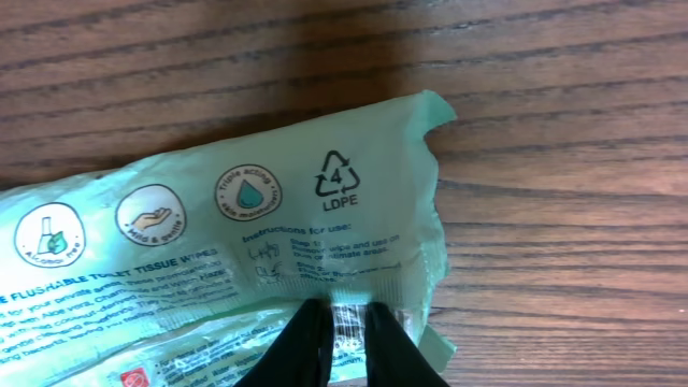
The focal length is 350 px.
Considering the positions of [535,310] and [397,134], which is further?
[535,310]

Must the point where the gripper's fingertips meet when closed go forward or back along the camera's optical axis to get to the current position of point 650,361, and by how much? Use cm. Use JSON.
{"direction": "forward", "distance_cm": 1.8}

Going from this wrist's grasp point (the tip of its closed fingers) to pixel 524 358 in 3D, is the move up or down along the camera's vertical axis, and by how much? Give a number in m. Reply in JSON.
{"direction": "down", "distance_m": 0.021}

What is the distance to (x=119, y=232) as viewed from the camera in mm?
75

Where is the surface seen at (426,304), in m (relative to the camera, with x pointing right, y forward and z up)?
(0.021, 0.091, -0.029)

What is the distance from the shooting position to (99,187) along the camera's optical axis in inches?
2.94

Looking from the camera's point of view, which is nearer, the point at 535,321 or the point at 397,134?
the point at 397,134

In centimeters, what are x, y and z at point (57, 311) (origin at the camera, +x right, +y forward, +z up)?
(-6.6, 8.0, -2.7)

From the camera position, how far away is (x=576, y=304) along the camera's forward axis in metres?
0.105

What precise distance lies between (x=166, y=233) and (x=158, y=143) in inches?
1.07

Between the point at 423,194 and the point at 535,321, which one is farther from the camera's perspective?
the point at 535,321

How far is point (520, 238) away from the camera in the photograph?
0.318 ft

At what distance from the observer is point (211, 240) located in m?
0.077

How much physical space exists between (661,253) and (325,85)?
0.104m

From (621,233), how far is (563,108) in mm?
42

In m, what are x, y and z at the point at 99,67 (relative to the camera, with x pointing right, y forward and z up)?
(-0.059, 0.083, 0.030)

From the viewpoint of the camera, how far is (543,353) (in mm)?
114

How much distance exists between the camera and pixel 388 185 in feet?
0.244

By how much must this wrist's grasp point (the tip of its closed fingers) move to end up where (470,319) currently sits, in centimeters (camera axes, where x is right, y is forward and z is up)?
(4.0, 1.4, -0.6)

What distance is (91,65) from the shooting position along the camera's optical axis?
3.24 inches

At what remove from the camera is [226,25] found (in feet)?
0.256

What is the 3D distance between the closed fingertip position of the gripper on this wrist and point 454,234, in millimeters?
39

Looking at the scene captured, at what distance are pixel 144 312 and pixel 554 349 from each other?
0.122 metres

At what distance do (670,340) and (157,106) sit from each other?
0.543ft

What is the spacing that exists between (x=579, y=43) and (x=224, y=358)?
0.375ft
